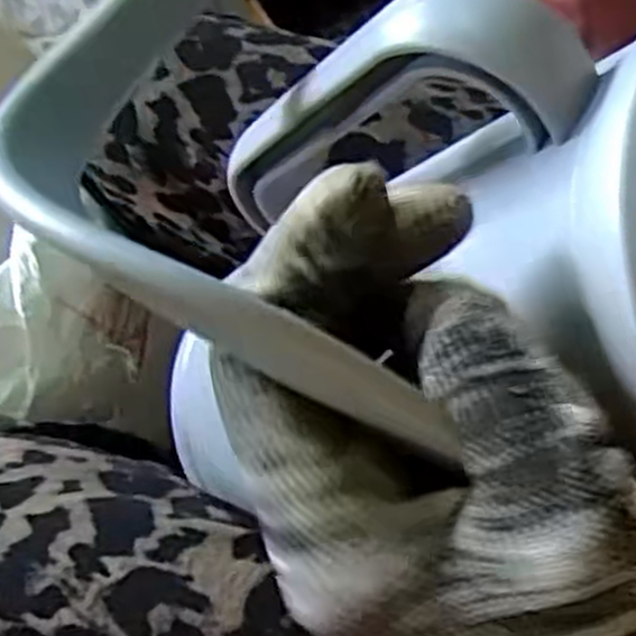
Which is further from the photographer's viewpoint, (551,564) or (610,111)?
(610,111)

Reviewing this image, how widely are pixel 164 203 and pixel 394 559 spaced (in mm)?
341

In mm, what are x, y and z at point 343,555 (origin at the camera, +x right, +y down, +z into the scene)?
(5, 42, 165)

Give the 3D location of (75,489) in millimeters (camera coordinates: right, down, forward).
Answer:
(-95, 67, 393)

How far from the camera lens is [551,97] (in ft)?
0.644

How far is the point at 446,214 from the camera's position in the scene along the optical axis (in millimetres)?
183

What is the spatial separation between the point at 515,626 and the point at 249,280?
81 mm

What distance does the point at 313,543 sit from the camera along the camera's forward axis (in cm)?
16.7

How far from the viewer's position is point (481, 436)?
0.159 meters

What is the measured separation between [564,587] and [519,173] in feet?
0.348

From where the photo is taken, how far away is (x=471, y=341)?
0.168m

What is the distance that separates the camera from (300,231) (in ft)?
0.585

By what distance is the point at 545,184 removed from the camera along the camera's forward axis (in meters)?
0.205

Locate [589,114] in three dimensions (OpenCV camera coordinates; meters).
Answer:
(0.063, -0.047, 0.197)

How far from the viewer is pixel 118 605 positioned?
36.4 centimetres

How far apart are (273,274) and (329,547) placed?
0.052 m

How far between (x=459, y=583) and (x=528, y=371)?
3.9cm

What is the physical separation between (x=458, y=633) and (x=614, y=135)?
105 mm

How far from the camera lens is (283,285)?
178mm
